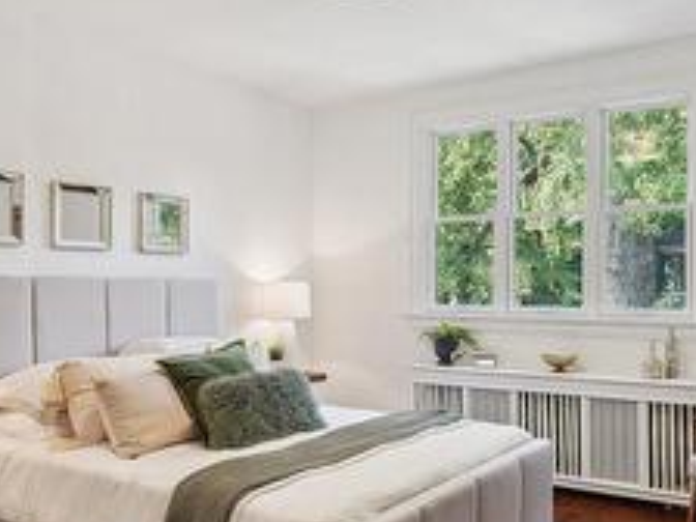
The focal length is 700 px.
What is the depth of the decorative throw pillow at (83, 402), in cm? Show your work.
Endpoints: (71, 361), (91, 444)
Physical size ~ 36.9 cm
Size in pixels = sqrt((91 - 71)**2 + (444 - 361)**2) = 85 px
Depth = focal length * physical size / size in pixels = 700 * 36.9 / 85 = 303.9 cm
